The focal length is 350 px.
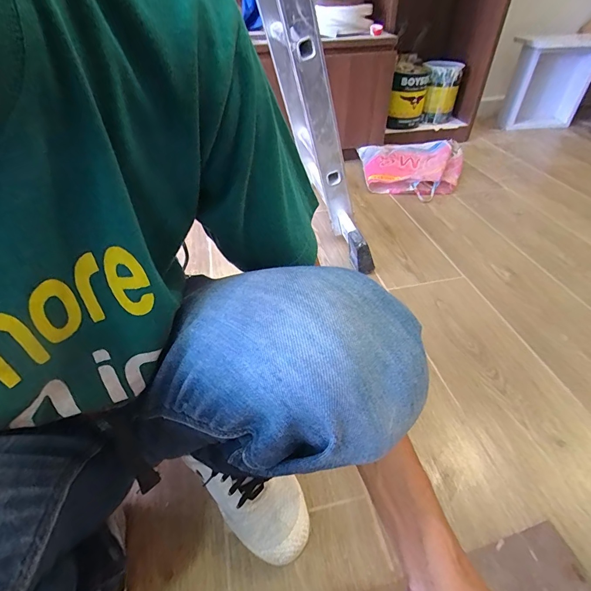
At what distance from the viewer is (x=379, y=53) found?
1.165 meters

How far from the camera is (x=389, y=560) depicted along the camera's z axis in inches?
17.42

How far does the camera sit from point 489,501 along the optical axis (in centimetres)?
48.9

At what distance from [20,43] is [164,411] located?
24.2cm

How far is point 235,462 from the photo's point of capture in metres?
0.227

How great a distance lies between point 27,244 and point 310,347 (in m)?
0.150

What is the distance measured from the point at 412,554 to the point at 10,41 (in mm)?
364

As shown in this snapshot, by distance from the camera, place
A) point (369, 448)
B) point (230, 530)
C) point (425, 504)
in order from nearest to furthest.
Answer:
1. point (369, 448)
2. point (425, 504)
3. point (230, 530)

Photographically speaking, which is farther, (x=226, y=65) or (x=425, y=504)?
(x=425, y=504)

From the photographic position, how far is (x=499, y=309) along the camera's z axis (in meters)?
0.778

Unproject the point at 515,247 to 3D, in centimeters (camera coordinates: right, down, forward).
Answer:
(59.8, -12.9, 93.7)

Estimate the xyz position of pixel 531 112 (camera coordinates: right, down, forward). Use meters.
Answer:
(1.327, -1.028, 1.942)

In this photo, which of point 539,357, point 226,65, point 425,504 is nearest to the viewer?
point 226,65

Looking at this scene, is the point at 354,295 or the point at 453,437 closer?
the point at 354,295

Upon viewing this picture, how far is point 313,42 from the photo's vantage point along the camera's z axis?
662 mm

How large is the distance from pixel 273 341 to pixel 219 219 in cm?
14.2

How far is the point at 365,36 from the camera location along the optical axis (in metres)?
1.191

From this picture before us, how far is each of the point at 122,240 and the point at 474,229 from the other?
1.037 meters

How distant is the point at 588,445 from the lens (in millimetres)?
552

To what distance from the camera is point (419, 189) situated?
1186mm

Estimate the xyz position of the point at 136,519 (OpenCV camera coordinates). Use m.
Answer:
(-0.216, 0.305, 0.469)

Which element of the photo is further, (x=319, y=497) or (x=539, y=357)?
(x=539, y=357)

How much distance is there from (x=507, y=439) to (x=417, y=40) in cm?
171.6
